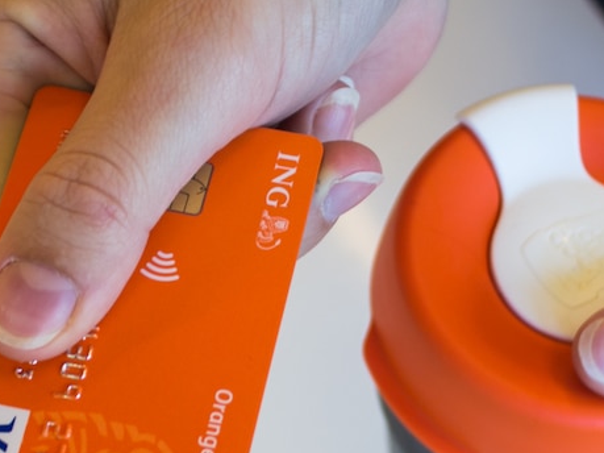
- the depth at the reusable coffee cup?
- Roughly 0.288 meters.
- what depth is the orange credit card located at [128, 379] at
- The camera is 0.242 meters from the orange credit card located at [128, 379].
